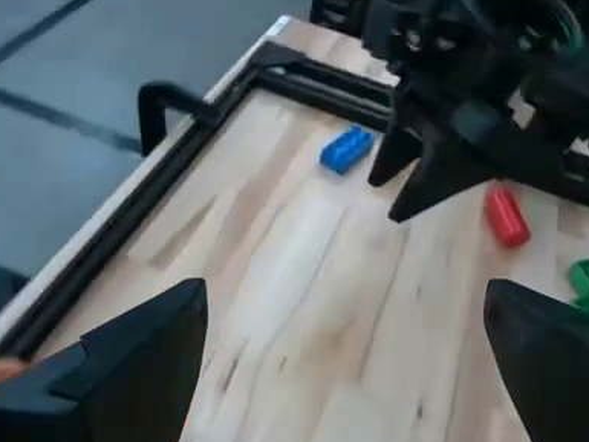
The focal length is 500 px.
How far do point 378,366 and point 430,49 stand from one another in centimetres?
25.9

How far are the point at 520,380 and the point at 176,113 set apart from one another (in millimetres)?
555

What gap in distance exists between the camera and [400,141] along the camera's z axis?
392mm

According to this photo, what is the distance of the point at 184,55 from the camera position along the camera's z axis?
2112mm

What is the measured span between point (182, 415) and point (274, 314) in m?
0.35

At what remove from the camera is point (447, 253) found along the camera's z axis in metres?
0.51

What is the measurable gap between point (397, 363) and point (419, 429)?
5.6cm

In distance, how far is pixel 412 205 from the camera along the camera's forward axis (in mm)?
337

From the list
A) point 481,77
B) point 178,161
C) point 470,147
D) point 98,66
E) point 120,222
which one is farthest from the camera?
point 98,66

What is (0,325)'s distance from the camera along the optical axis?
393mm

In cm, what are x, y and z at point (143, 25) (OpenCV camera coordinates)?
(-67.7, -87.7, 221.7)

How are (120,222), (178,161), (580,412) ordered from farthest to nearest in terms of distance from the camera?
(178,161) > (120,222) > (580,412)

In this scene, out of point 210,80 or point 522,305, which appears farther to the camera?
point 210,80

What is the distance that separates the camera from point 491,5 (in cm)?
27.8

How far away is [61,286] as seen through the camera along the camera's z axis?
41.4 cm

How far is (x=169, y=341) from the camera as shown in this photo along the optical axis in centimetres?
8.2

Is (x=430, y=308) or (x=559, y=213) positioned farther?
(x=559, y=213)

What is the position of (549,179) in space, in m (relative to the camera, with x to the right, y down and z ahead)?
(0.306, -0.050, 0.586)

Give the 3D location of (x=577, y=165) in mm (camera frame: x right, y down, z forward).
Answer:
(348, -68, 600)

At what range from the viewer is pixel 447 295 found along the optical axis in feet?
1.57

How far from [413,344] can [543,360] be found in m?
0.37

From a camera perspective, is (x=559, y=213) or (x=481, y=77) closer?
(x=481, y=77)

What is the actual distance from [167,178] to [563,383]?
1.540 feet
